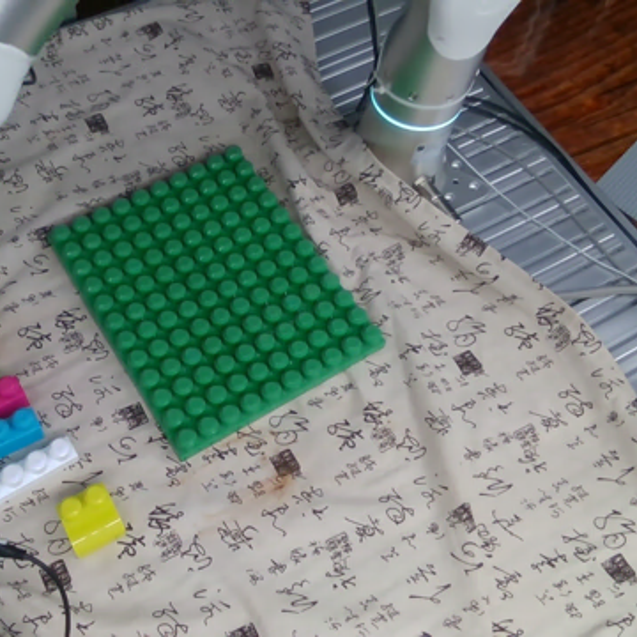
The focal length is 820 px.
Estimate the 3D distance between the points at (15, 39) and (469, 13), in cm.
49.9
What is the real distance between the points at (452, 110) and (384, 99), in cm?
8.8
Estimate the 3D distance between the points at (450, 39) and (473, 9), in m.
0.047
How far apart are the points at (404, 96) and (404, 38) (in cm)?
7.9
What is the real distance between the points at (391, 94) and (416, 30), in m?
0.105
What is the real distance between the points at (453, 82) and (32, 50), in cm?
53.2
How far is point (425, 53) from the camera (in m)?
0.967
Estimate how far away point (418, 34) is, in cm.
95.6
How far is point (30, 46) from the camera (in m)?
0.739
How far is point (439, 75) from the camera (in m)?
0.989
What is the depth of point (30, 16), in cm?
71.0
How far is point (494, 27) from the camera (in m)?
0.938
